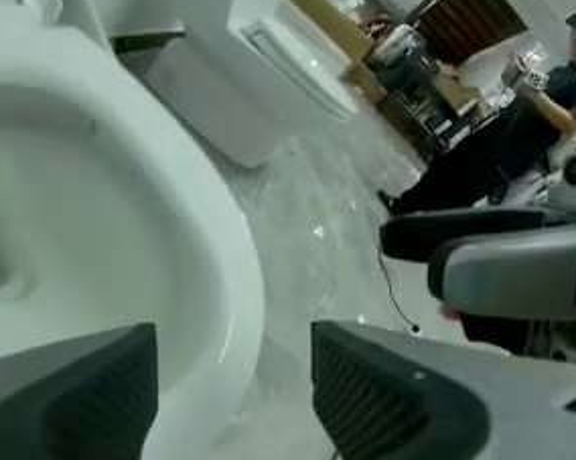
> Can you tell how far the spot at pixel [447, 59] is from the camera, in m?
4.775 metres
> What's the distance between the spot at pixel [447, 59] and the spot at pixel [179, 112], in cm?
563.1 centimetres
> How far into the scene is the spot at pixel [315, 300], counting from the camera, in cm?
104.4 centimetres
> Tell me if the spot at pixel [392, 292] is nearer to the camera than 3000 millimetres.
Yes
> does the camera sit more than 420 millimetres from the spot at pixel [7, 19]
No
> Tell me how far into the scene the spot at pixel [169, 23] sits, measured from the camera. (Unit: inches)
41.2 inches
